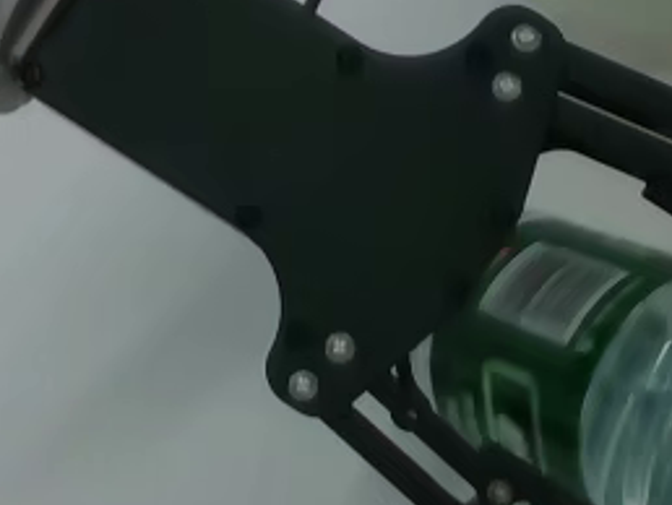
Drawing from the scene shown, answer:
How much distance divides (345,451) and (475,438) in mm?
110

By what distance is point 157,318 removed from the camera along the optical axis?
1.772 ft

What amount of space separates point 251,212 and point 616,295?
0.071m

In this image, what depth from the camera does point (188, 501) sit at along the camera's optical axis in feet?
1.483

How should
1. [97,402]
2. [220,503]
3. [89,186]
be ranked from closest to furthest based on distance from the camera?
[220,503] → [97,402] → [89,186]

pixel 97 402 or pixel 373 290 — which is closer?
pixel 373 290

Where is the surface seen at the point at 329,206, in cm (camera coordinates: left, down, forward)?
(0.1, -0.8, 29.1)

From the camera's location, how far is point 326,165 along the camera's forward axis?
0.290 metres

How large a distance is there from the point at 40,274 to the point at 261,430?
0.183 metres

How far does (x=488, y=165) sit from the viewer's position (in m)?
0.290

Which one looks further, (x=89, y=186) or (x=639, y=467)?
(x=89, y=186)

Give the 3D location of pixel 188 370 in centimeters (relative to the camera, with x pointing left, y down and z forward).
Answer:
(4.7, 3.8, 50.5)

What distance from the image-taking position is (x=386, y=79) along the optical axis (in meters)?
0.288

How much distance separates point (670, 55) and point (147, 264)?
20.2 centimetres

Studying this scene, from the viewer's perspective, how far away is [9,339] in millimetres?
584

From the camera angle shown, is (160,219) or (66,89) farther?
(160,219)

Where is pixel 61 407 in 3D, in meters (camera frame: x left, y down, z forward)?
(0.092, 0.052, 0.528)

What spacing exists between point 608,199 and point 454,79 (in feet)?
0.585

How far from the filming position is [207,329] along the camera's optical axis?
0.517 m

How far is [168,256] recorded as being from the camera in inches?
22.42

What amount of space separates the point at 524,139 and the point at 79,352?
29.4 centimetres

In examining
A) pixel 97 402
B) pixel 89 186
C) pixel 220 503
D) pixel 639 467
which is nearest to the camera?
pixel 639 467

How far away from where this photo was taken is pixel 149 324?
1.769ft
